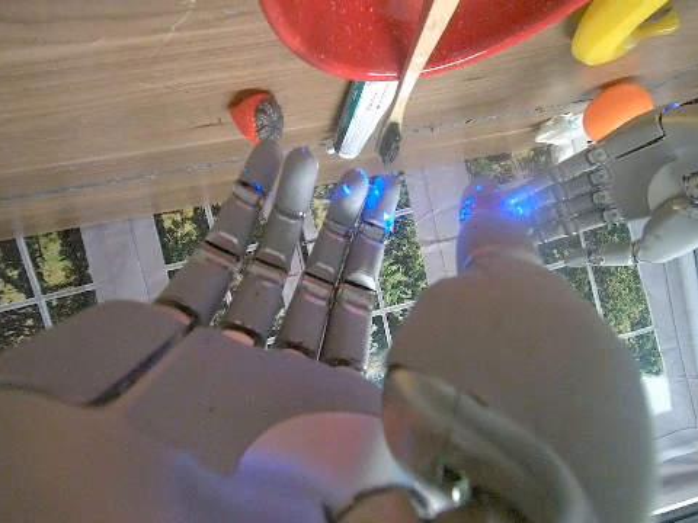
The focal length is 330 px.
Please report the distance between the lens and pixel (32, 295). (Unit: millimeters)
In this image, the depth of pixel (32, 295) is roughly 674 millimeters.
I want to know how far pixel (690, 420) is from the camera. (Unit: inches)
Pixel (690, 420) has a depth from the camera of 32.2 inches.
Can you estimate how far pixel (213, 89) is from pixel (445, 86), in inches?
Taking depth into account, pixel (445, 86) and pixel (213, 89) are 9.4 inches apart.
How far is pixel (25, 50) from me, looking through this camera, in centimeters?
The camera sees pixel (25, 50) at a depth of 19.5 centimeters.
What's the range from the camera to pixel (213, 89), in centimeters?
Along the camera's viewing axis, pixel (213, 89) is 27.5 centimeters out.
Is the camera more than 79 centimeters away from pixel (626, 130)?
No.
